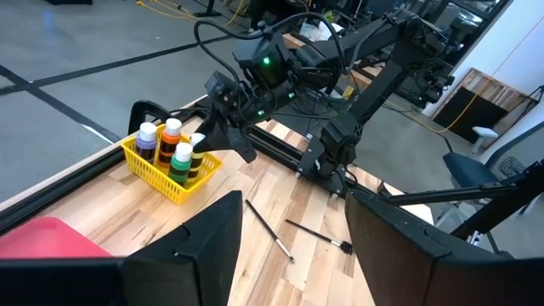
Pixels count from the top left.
> Estimate the left/right move needed to align the gripper with the yellow basket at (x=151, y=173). [centimetres]
22.3cm left
> Estimate how far the bottle at (x=171, y=137) sits to the left or right of the gripper tips. [centimetres]
20.0cm left
> Estimate the distance from the camera to the bottle at (x=171, y=137). [centimetres]
roughly 50.6cm
> The yellow basket: still ahead of the fingertips after they advance 17cm in the direction they face?
yes
